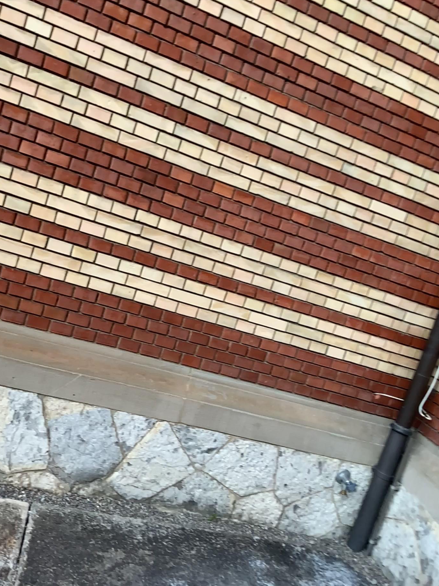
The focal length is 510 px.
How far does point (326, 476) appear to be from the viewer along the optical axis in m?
3.26

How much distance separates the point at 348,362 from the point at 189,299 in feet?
3.68

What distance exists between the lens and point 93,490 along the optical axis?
2.87m

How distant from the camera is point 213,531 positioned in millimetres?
2934

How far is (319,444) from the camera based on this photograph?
3199 millimetres

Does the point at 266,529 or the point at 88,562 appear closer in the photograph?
the point at 88,562

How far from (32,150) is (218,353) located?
1.50m

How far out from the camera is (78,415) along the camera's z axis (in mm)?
2785

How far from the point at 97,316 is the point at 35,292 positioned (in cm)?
35

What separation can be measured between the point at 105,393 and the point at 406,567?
1963 mm

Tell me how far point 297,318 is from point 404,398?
86cm

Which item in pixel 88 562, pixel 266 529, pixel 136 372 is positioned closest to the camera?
pixel 88 562

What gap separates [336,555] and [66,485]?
5.43 feet

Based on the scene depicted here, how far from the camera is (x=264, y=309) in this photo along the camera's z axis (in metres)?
3.04

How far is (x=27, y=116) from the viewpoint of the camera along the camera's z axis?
2.54 meters

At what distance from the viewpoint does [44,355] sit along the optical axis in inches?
108

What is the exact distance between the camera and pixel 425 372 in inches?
124

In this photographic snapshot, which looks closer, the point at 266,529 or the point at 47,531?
the point at 47,531

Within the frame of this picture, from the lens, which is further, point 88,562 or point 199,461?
point 199,461

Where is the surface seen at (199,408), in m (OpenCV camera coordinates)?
(-0.12, 0.67, 2.97)

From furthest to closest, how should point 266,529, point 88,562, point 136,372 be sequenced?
point 266,529 > point 136,372 > point 88,562

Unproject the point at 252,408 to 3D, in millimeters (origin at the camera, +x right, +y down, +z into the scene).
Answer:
(198, 696, 3079)

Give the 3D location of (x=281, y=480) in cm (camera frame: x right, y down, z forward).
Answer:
(38, 117, 318)
